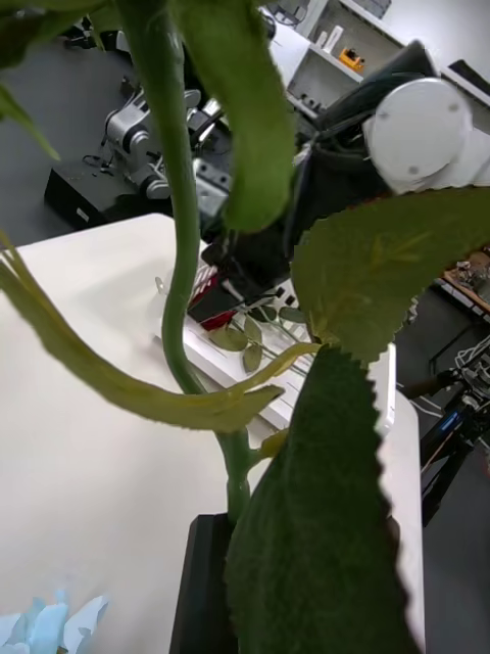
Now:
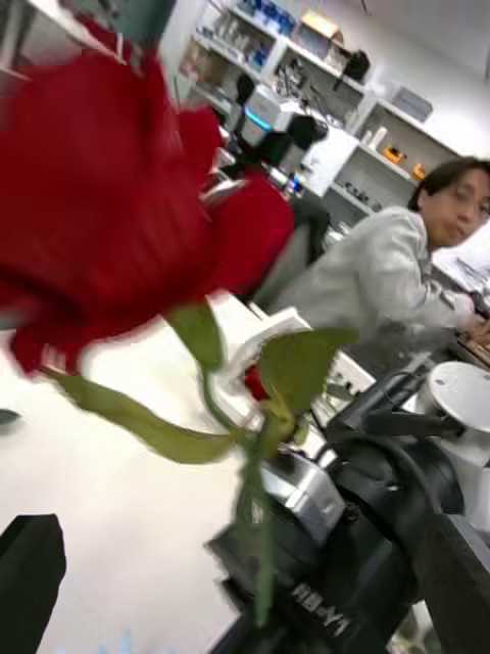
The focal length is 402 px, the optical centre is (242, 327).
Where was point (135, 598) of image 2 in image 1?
[81, 541]
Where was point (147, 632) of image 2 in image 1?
[97, 571]
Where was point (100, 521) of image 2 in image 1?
[38, 471]
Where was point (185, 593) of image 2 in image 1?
[136, 529]
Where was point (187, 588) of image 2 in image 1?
[138, 524]
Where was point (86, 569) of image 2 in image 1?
[25, 521]
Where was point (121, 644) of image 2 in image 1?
[70, 587]
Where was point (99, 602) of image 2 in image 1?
[42, 551]
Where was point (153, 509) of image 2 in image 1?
[97, 452]
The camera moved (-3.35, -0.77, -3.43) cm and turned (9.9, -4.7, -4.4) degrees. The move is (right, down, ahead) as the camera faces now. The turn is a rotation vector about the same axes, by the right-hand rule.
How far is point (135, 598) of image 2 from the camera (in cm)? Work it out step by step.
Match in image 1: (81, 541)
Lens distortion: small
Corrected for the turn = (81, 541) rotated by (-9.9, 4.7, 4.4) degrees = (83, 617)
Parallax in x = 83 − 135 = -52 px
Pixels from centre = 83 − 242 = -159 px
Depth = (focal length × move right − pixels from centre × move ahead) / parallax = (402 × (-3.35) − (-159) × (-3.43)) / (-52) = (-1346.7 − 545.37) / (-52) = -1892.07 / (-52) = 36.4 cm
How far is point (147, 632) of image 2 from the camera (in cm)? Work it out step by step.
Match in image 1: (97, 571)
Lens distortion: too large to triangulate
Depth by eye ≈ 34.3 cm
